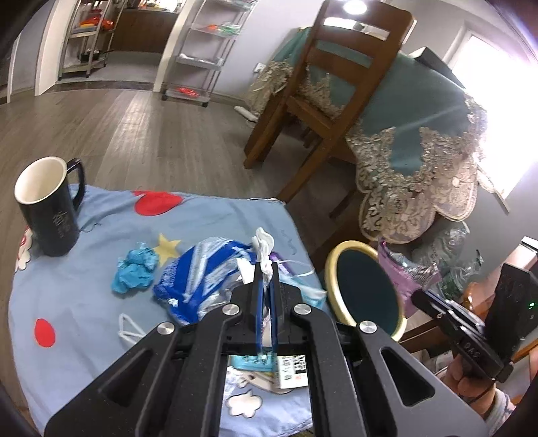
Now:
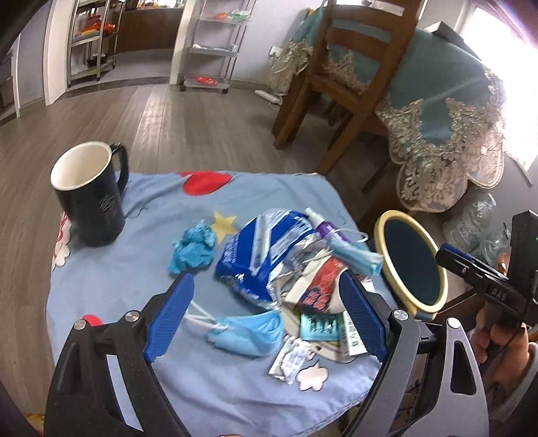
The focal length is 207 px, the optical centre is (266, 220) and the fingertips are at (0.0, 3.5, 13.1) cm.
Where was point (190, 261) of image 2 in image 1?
[129, 281]
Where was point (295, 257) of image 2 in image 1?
[229, 287]
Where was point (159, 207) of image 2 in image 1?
[111, 224]
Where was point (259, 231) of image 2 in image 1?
[196, 258]
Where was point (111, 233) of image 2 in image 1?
[66, 245]
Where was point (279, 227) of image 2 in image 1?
[216, 256]
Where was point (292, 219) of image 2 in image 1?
[230, 249]
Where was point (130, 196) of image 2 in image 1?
[86, 211]
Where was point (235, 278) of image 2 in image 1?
[168, 302]
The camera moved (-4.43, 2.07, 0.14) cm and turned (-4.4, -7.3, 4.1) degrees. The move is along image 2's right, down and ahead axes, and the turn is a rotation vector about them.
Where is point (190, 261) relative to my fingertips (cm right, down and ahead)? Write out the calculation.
Match in image 1: (129, 281)
Lens distortion: too large to triangulate
Depth by eye: about 21.9 cm
Right of the camera: about -8.5 cm
Down from the camera: about 4.6 cm
Offset = (right, down, depth) - fingertips = (-8.5, 4.6, 21.9) - (0.0, 3.5, 13.1) = (-8.5, 1.1, 8.8) cm
Is that point where the fingertips would close? no
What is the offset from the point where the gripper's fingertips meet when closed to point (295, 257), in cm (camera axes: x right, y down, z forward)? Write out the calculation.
Match in image 1: (229, 287)
Lens distortion: small
Without the rotation = (229, 287) rotated by (4.4, 7.3, -4.1) degrees = (260, 271)
Parallax in x = 260 - 295 = -35 px
Pixels from centre = 260 - 266 = -6 px
Depth = (focal length * move right - pixels from centre * move ahead) / parallax = (207 * (-4.43) - (-6) * 0.14) / (-35) = (-917.01 - (-0.84)) / (-35) = -916.17 / (-35) = 26.2 cm
Right of the camera: about 3.8 cm
Down from the camera: about 4.8 cm
Offset = (right, down, depth) - fingertips = (3.8, 4.8, 26.2) - (0.0, 3.5, 13.1) = (3.8, 1.3, 13.1) cm
Is that point where the fingertips would close? no
